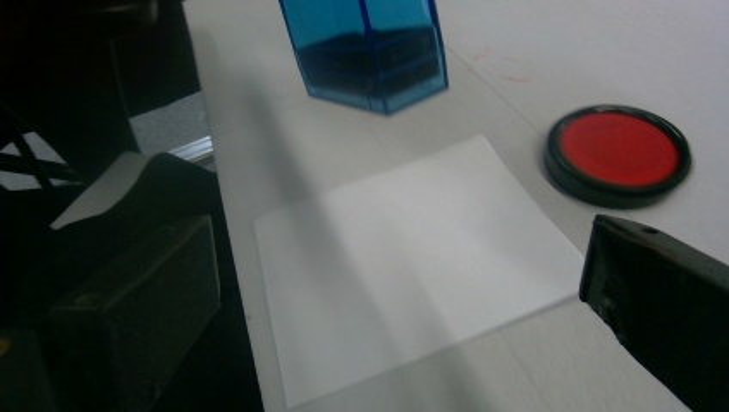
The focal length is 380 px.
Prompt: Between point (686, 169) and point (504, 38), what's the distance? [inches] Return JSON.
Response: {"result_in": 7}

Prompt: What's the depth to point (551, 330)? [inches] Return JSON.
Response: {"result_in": 6}

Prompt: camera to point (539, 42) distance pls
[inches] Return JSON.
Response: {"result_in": 11}

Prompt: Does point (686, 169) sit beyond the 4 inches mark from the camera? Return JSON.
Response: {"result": true}

